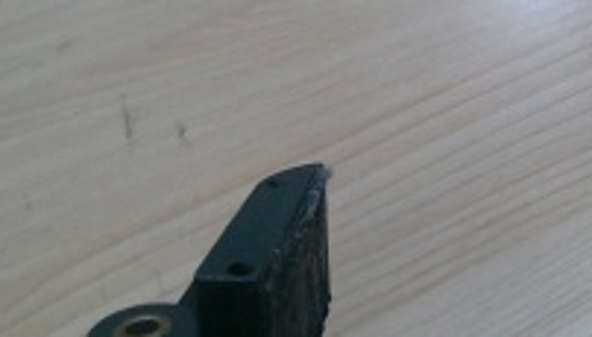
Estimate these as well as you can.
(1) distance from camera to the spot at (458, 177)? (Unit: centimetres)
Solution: I'd estimate 22.1 centimetres.
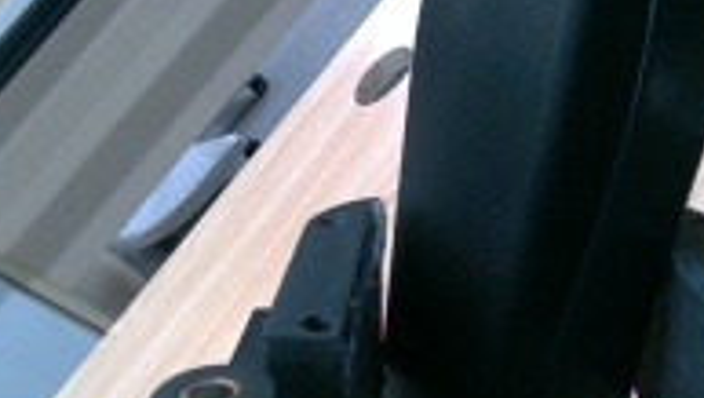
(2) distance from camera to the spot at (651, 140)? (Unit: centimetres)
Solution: I'd estimate 7.7 centimetres.
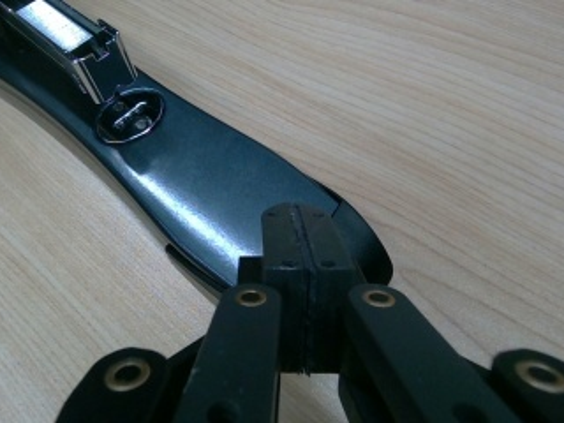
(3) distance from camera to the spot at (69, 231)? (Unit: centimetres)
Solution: I'd estimate 13.8 centimetres.
